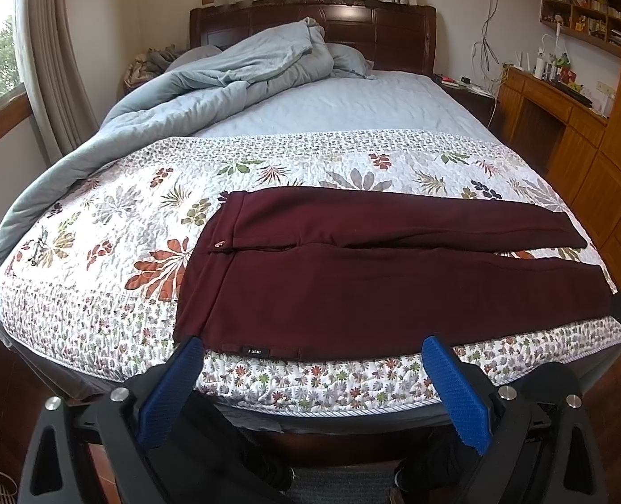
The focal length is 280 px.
Which would the camera see as farther away: the surface at <418, 248> or the surface at <231, 97>?
A. the surface at <418, 248>
B. the surface at <231, 97>
-> B.
Which would the camera see as farther away: the surface at <317, 76> or the surface at <153, 404>?
A. the surface at <317, 76>
B. the surface at <153, 404>
-> A.
Which would the camera see as farther away: the surface at <402, 283> or the surface at <453, 165>?
A. the surface at <402, 283>
B. the surface at <453, 165>
-> B.
How far into the scene is the surface at <317, 272>, counting from the camera?
A. 0.632 m
B. 0.381 m
C. 0.230 m
D. 0.139 m
-> B.
